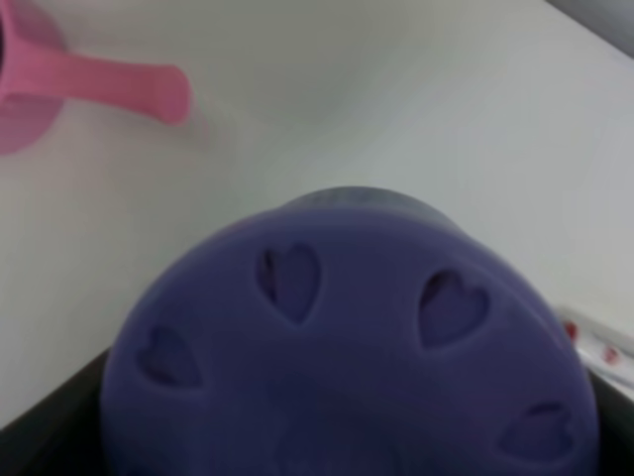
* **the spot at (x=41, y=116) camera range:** 10.6 in
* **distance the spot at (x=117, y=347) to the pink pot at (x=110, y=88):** 6.6 in
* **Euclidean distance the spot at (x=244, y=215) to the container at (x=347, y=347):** 8.4 in
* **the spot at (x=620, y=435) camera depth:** 3.4 in
